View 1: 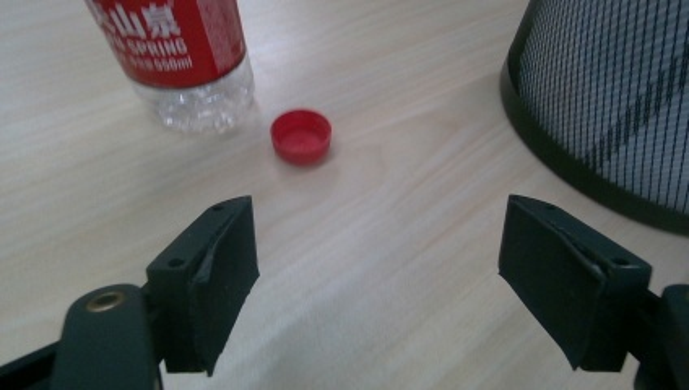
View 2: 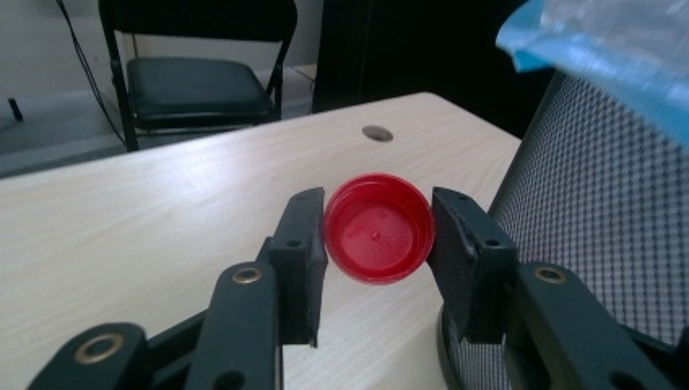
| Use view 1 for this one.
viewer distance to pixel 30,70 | 8.8 inches |
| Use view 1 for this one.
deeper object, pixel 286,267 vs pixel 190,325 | Pixel 286,267 |
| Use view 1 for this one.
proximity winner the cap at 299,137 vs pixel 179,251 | Pixel 179,251 |
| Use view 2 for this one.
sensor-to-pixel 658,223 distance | 5.2 inches |
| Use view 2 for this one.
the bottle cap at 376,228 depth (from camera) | 4.0 inches |
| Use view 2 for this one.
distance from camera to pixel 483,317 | 3.1 inches |
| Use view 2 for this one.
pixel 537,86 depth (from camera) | 54.1 inches |
